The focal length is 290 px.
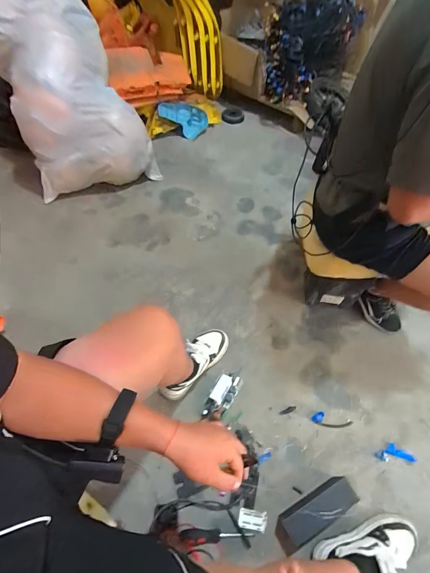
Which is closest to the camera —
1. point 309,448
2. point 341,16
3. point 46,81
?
point 309,448

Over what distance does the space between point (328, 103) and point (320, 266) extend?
134.0 centimetres

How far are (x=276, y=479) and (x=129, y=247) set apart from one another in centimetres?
104.0

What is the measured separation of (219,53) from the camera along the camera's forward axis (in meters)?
1.72

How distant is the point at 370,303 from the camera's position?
105.5 centimetres

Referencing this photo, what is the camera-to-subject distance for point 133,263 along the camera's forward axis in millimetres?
1265

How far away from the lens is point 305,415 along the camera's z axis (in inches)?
35.33

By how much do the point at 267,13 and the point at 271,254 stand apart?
131.8cm

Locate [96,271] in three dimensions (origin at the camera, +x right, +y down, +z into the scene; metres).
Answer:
(-0.473, -0.046, 1.243)

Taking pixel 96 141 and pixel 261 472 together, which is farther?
pixel 96 141

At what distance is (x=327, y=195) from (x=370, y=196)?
0.12 m

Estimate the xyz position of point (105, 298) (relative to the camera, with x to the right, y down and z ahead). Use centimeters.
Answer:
(-41.8, 6.0, 117.7)

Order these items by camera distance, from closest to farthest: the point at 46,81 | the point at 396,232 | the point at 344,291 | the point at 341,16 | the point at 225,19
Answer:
the point at 396,232, the point at 344,291, the point at 46,81, the point at 341,16, the point at 225,19

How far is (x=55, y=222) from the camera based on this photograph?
1.36 m

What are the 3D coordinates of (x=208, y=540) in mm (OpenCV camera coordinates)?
(-13, 686, 719)

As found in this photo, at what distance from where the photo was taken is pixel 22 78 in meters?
1.20

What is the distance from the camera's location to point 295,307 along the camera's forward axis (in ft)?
3.68

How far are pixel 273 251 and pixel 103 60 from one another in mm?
1036

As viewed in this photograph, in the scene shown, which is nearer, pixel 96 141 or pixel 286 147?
pixel 96 141

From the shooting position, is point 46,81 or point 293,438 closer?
point 293,438

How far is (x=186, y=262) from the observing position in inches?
49.77

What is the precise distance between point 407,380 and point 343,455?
1.240 ft

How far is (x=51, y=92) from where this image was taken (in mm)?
1187
